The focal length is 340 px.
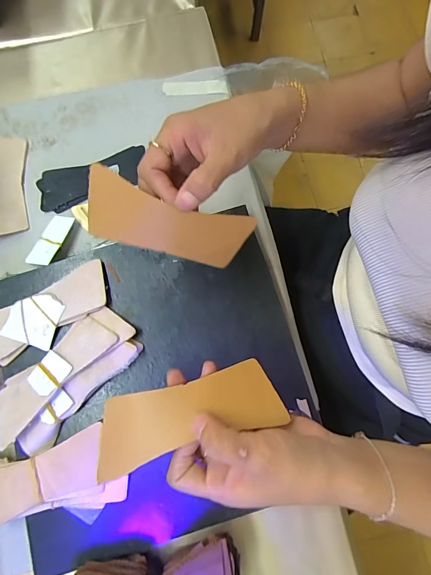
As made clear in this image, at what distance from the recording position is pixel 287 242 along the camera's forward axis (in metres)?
0.54

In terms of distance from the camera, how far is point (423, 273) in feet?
0.72

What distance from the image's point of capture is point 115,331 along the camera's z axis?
1.182ft

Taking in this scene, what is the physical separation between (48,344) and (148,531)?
209 millimetres

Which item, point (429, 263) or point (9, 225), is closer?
point (429, 263)

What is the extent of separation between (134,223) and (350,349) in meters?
0.29

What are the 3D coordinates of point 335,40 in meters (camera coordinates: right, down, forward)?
(0.482, -0.991, 1.342)

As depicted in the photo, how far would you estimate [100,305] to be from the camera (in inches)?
14.49

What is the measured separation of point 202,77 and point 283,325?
345 mm

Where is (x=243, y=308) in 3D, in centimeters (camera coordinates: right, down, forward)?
(3.0, 2.2, 37.3)

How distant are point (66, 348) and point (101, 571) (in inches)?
8.00

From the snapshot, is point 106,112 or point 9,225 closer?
point 9,225

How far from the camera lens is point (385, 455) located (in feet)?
0.88

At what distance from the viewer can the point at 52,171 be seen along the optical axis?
0.42 metres

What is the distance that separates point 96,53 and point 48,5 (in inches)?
4.50

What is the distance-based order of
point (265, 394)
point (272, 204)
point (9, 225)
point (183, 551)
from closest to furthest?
point (265, 394)
point (183, 551)
point (9, 225)
point (272, 204)

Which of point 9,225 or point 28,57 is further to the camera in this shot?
point 28,57

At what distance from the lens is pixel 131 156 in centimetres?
43.0

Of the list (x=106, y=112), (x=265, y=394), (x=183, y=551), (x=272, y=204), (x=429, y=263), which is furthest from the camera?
(x=272, y=204)

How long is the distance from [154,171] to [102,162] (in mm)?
220

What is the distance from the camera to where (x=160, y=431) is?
0.24 meters

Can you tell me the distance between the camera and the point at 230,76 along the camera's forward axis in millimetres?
462

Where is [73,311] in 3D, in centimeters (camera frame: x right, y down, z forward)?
(-15.2, 2.5, 36.9)
